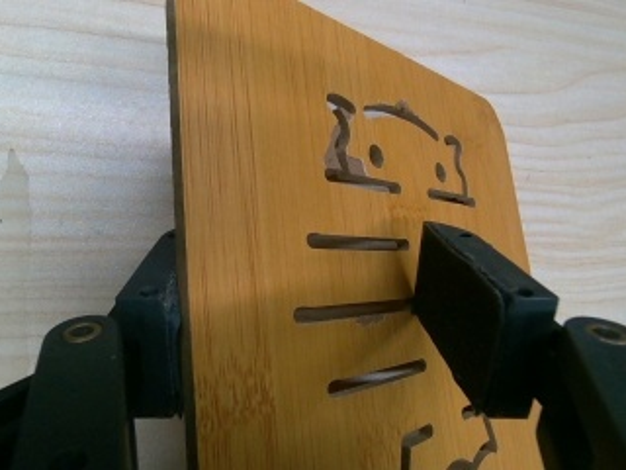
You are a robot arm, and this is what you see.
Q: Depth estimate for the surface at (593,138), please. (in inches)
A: Its depth is about 8 inches.
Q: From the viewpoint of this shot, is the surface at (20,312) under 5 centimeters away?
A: No.
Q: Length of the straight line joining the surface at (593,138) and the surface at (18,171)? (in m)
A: Around 0.23 meters.
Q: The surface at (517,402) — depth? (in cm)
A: Looks like 8 centimeters.
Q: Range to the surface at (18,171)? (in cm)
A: It's roughly 11 centimeters from the lens.
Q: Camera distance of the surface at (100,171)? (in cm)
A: 12 centimeters from the camera.
